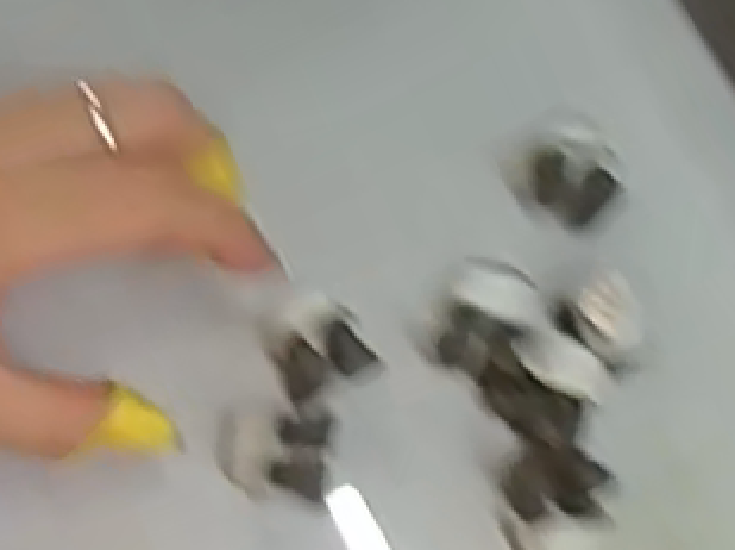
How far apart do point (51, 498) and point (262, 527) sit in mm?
56

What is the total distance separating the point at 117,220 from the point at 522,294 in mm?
115

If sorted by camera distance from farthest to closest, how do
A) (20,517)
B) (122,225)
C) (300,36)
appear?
(300,36)
(20,517)
(122,225)

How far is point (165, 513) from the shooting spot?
34.9cm

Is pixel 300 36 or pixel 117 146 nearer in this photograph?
pixel 117 146

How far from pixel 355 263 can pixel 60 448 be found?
0.220 metres

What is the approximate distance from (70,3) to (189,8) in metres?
0.039

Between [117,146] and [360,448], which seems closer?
[117,146]

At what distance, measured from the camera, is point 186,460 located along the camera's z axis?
13.77 inches

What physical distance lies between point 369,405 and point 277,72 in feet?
0.516

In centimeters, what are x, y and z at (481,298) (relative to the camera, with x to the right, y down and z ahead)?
(2.9, 0.6, 35.1)

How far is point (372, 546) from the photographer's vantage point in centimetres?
34.8

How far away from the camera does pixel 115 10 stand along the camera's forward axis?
1.435 feet

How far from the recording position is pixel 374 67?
0.475 metres

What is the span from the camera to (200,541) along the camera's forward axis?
0.348 meters

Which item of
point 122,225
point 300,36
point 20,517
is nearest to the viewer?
point 122,225

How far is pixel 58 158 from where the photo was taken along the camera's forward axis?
28.8 cm

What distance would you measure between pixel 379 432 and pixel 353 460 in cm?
1.1

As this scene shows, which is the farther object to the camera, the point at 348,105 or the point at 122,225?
the point at 348,105

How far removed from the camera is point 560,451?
1.121 feet

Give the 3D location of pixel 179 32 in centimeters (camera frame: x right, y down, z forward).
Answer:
(-6.3, -8.1, 44.6)

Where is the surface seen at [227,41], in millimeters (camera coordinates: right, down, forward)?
(-48, -79, 455)

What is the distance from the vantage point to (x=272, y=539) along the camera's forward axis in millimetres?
347
